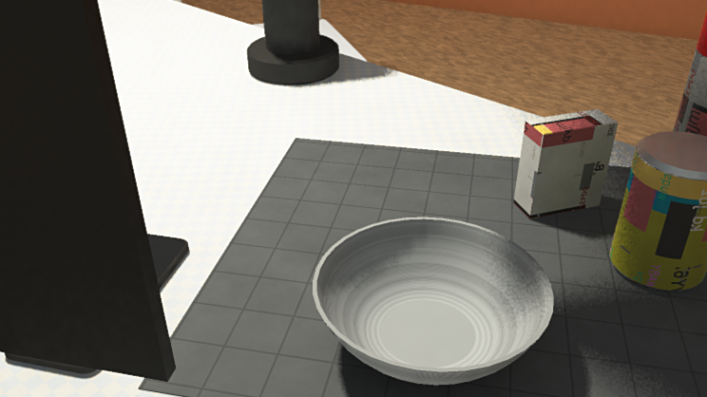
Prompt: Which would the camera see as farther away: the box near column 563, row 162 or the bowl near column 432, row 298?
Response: box

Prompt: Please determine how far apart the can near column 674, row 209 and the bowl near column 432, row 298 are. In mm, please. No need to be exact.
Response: 190

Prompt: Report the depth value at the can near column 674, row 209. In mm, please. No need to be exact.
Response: 484

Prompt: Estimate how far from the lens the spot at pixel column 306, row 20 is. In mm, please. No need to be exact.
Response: 886

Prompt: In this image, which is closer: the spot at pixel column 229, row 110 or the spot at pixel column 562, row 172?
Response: spot at pixel column 562, row 172

